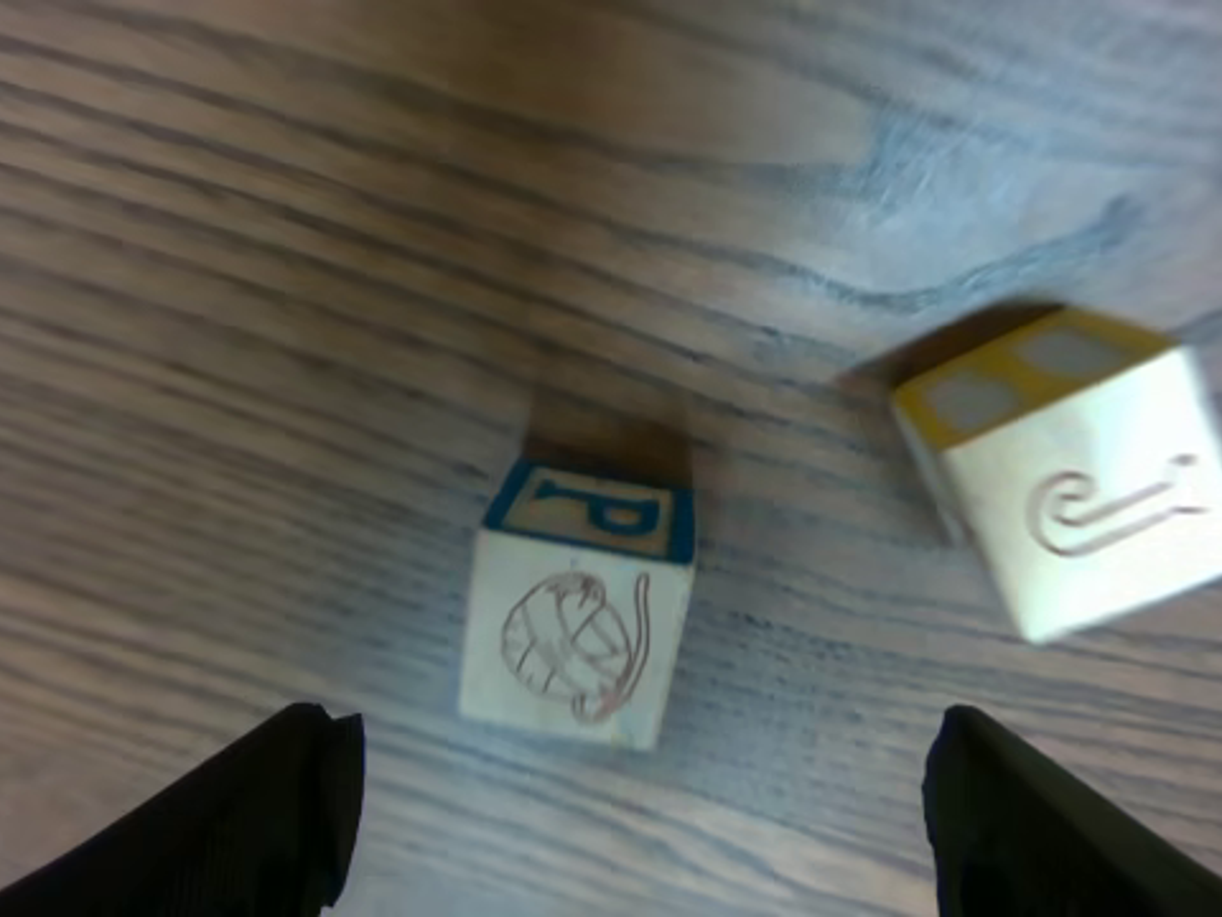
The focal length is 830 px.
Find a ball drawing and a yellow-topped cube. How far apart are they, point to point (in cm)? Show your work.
Ball drawing: at (581, 612), depth ≈ 11.1 cm
Yellow-topped cube: at (1075, 485), depth ≈ 9.9 cm
Gap across the image ≈ 6.2 cm
Depth gap = 11.1 - 9.9 = 1.2 cm
Total distance = √(gap across the image² + depth gap²) = √(6.2² + 1.2²) = 6.3 cm
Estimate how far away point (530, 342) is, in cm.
13.0
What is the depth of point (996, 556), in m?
0.103
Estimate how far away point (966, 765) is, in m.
0.084
